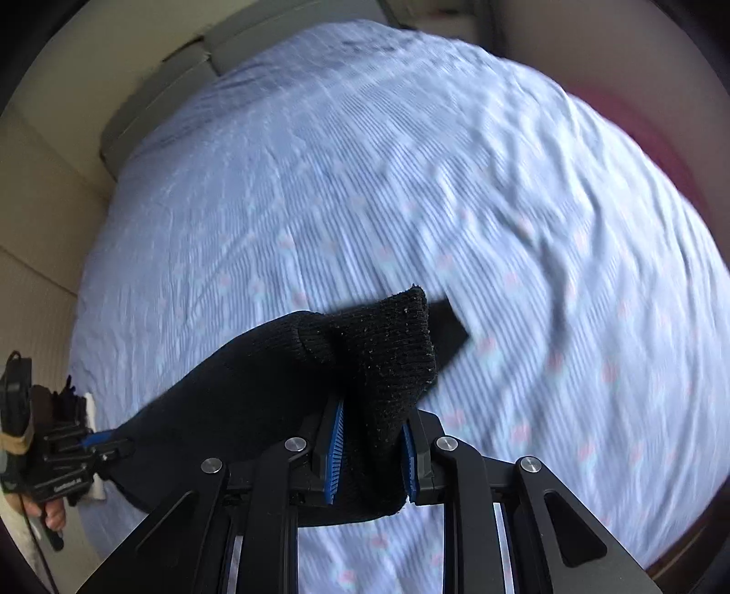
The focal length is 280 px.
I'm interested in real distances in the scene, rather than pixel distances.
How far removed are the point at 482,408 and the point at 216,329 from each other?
32.6cm

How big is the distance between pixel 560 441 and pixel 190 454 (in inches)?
11.24

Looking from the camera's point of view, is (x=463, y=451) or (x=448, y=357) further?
(x=448, y=357)

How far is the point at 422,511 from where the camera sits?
0.20m

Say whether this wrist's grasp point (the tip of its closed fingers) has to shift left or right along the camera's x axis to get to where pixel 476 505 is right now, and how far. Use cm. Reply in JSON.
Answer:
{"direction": "right", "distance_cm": 2.4}

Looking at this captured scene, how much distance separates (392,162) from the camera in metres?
0.35

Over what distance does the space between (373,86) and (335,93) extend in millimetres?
97

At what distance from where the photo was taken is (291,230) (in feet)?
1.16

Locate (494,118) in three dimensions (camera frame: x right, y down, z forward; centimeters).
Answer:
(20.2, -31.0, 34.0)

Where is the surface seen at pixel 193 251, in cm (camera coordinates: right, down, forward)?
(-31.0, -10.4, 41.5)

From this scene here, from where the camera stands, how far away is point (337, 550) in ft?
0.64

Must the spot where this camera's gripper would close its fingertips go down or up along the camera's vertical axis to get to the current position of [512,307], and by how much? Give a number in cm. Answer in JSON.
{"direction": "up", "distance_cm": 4.0}

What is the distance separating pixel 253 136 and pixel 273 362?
634mm

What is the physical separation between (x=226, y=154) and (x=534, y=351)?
71.9 cm

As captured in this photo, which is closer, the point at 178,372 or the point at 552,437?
the point at 552,437

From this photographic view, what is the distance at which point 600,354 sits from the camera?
0.631 ft

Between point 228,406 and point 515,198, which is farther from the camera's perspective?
point 515,198

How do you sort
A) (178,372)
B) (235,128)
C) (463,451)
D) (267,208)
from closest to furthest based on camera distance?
1. (463,451)
2. (178,372)
3. (267,208)
4. (235,128)

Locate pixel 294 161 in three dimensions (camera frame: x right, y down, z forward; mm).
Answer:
(-128, -256, 421)

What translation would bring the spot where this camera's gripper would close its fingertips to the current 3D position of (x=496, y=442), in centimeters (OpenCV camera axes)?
(10.6, 7.4, 7.1)

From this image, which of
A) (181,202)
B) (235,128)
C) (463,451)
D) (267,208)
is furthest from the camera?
(235,128)

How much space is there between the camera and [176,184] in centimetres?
58.1

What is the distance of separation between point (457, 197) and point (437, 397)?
22.4 cm

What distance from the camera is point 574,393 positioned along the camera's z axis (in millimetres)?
190

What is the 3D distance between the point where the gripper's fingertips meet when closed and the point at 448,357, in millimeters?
130

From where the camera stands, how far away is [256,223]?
1.259 ft

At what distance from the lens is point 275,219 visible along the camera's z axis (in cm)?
37.4
